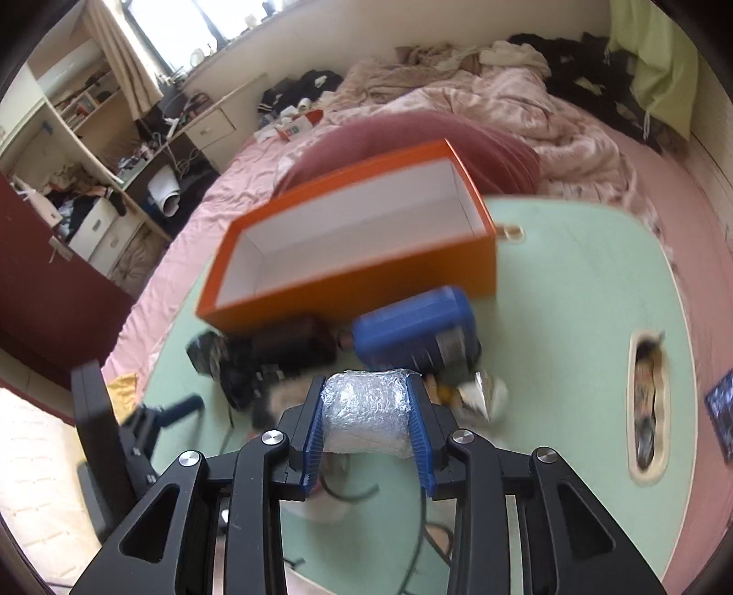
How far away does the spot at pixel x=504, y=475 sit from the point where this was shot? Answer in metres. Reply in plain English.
About 0.067 m.
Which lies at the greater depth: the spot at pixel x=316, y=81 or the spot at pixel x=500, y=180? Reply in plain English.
I think the spot at pixel x=316, y=81.
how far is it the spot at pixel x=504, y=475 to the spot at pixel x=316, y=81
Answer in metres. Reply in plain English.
That's roughly 1.449 m.
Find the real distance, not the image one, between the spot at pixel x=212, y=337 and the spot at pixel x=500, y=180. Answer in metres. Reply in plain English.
Approximately 0.314 m.
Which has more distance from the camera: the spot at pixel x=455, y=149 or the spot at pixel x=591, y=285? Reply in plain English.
I think the spot at pixel x=455, y=149.
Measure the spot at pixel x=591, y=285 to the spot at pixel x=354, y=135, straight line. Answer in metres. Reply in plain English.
Best guess: 0.308 m.
